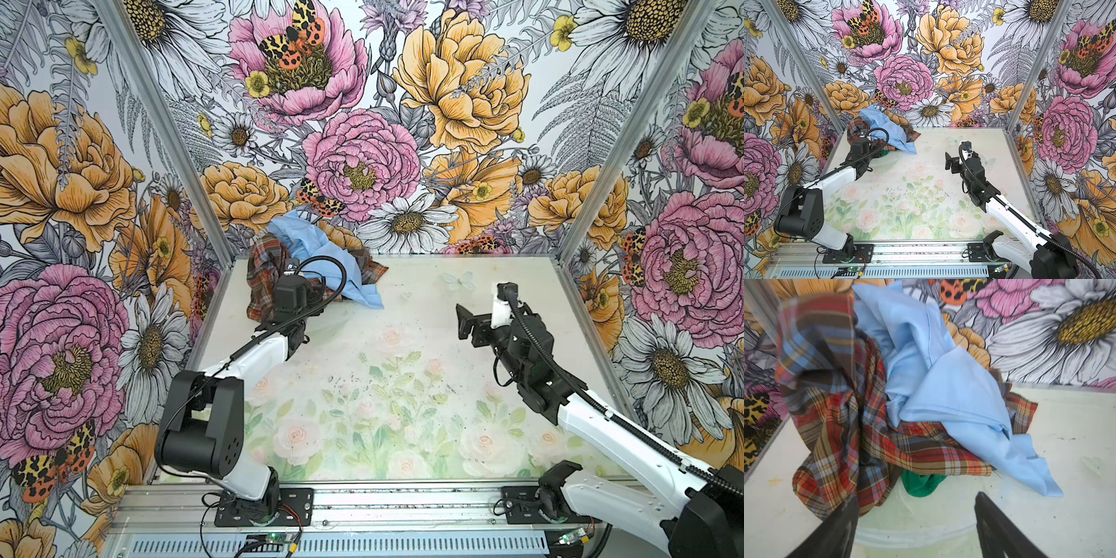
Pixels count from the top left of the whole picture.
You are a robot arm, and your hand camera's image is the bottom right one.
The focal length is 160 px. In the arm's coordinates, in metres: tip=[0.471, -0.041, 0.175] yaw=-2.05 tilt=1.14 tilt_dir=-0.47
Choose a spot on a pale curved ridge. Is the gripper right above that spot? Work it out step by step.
Pale curved ridge: pixel (917, 535)
Where the gripper would land: (919, 529)
Error right in the picture ≈ -0.002 m
Error up in the picture ≈ -0.007 m
Picture right, in the arm's axes = (cos(yaw), sin(yaw)) = (cos(-2.05), sin(-2.05)) = (-0.461, -0.887)
Picture up, in the arm's axes = (-sin(yaw), cos(yaw)) = (0.887, -0.461)
Move = error right × picture right + error up × picture up = -0.002 × (-0.461, -0.887) + (-0.007) × (0.887, -0.461) = (-0.005, 0.005) m
Goal = tip + move = (0.471, -0.041) + (-0.005, 0.005) = (0.466, -0.036) m
Distance to move = √((-0.005)² + 0.005²) = 0.007 m
Lined up (within 0.02 m)? 0.007 < 0.02, so yes
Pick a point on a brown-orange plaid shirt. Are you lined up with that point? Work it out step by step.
Brown-orange plaid shirt: pixel (844, 428)
Where the gripper would land: (919, 529)
Error right in the picture ≈ -0.100 m
Error up in the picture ≈ 0.102 m
Picture right, in the arm's axes = (cos(yaw), sin(yaw)) = (cos(-2.05), sin(-2.05)) = (-0.461, -0.887)
Picture up, in the arm's axes = (-sin(yaw), cos(yaw)) = (0.887, -0.461)
Move = error right × picture right + error up × picture up = -0.100 × (-0.461, -0.887) + 0.102 × (0.887, -0.461) = (0.137, 0.042) m
Goal = tip + move = (0.471, -0.041) + (0.137, 0.042) = (0.608, 0.001) m
Distance to move = √(0.137² + 0.042²) = 0.143 m
Lined up (within 0.02 m)? 0.143 ≥ 0.02, so no
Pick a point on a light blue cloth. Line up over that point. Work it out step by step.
Light blue cloth: pixel (943, 392)
Where the gripper would land: (919, 529)
Error right in the picture ≈ 0.033 m
Error up in the picture ≈ 0.121 m
Picture right, in the arm's axes = (cos(yaw), sin(yaw)) = (cos(-2.05), sin(-2.05)) = (-0.461, -0.887)
Picture up, in the arm's axes = (-sin(yaw), cos(yaw)) = (0.887, -0.461)
Move = error right × picture right + error up × picture up = 0.033 × (-0.461, -0.887) + 0.121 × (0.887, -0.461) = (0.092, -0.085) m
Goal = tip + move = (0.471, -0.041) + (0.092, -0.085) = (0.563, -0.126) m
Distance to move = √(0.092² + (-0.085)²) = 0.125 m
Lined up before the move (within 0.02 m)? 0.125 ≥ 0.02, so no
